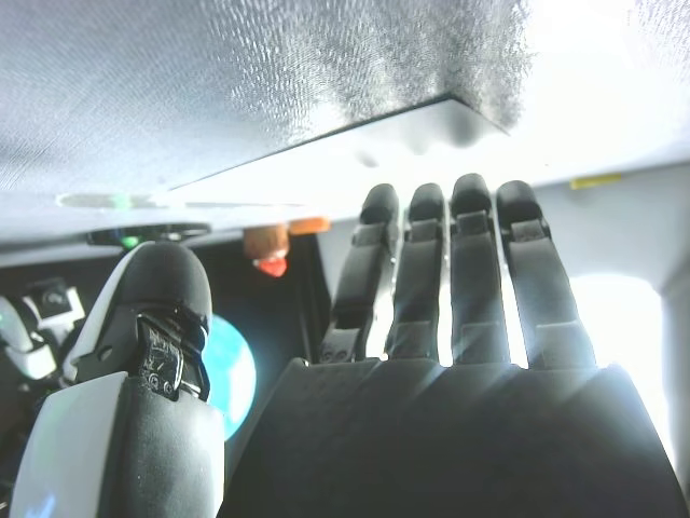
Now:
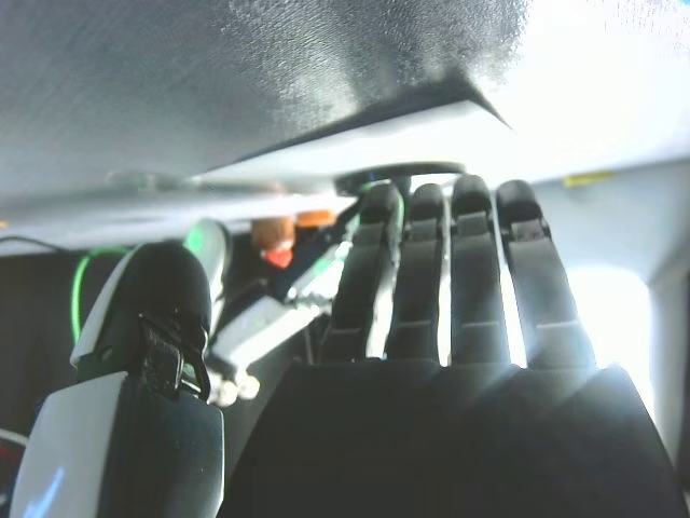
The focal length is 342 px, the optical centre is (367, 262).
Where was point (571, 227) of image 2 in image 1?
[577, 232]
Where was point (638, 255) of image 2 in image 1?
[648, 261]
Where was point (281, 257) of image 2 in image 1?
[275, 266]
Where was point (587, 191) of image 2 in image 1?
[593, 195]
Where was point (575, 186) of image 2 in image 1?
[579, 189]
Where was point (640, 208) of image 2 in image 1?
[650, 213]
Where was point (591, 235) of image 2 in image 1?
[597, 241]
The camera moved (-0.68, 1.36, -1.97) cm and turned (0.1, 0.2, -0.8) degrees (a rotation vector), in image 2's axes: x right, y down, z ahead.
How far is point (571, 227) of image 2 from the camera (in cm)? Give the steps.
Match in image 1: (577, 232)
Lens distortion: small
With the camera's turn undone = (577, 232) rotated by (-0.1, -0.2, 0.8) degrees = (576, 236)
Disparity in y = 236 − 227 = 9 px, too small to triangulate
Depth ≈ 44.0 cm
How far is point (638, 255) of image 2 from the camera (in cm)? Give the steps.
Match in image 1: (648, 261)
Lens distortion: too large to triangulate
Depth ≈ 41.2 cm
